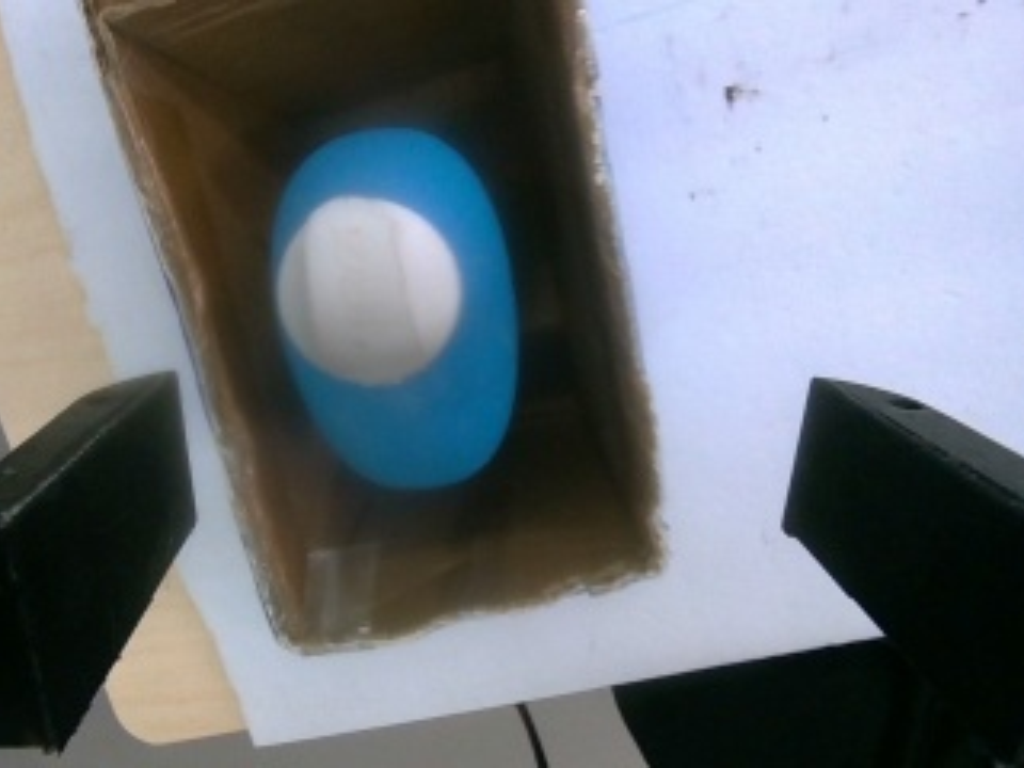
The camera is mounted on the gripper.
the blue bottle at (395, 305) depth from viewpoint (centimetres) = 11.8
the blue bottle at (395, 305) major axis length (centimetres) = 7.8
